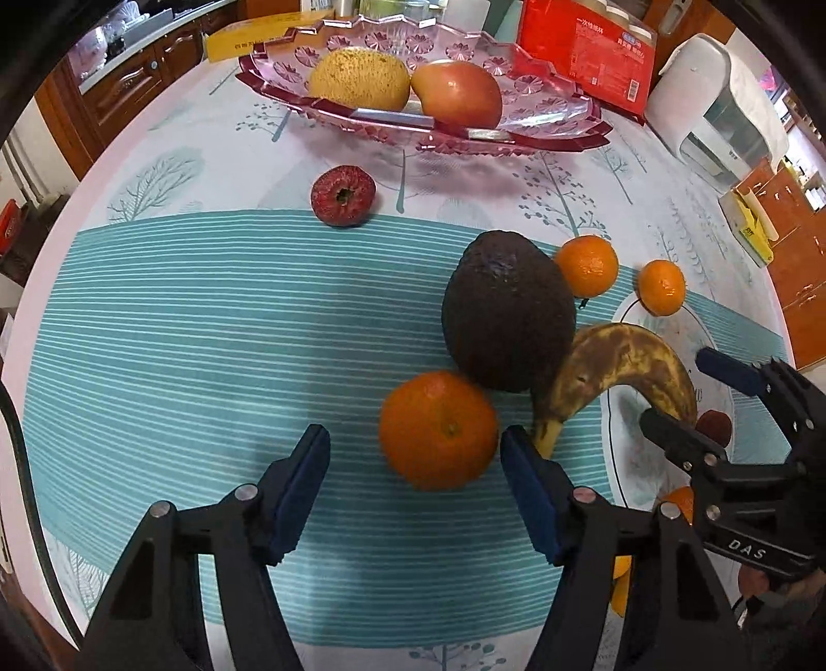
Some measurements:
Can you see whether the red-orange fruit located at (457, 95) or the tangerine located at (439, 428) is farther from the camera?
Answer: The red-orange fruit
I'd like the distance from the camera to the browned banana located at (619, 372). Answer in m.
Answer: 0.135 meters
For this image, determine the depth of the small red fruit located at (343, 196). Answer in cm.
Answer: 14.7 centimeters
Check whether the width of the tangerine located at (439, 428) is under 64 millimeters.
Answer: Yes
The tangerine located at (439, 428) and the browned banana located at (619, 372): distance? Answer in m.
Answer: 0.102 meters
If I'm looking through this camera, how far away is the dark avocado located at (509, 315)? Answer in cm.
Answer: 10.4 centimeters
